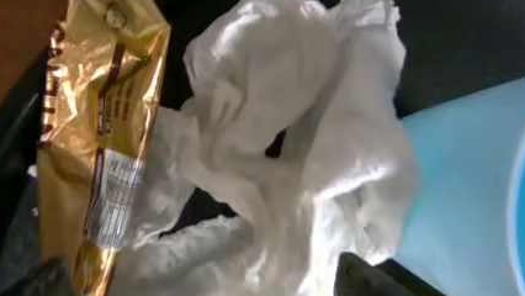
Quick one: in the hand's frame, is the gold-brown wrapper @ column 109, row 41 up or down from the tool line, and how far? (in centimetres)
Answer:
up by 4.5 centimetres
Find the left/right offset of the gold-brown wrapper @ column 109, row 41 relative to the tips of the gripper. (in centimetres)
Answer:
left by 2.9 centimetres
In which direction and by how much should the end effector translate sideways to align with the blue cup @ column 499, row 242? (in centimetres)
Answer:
right by 6.0 centimetres
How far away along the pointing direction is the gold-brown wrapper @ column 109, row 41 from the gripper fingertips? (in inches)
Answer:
1.9 inches
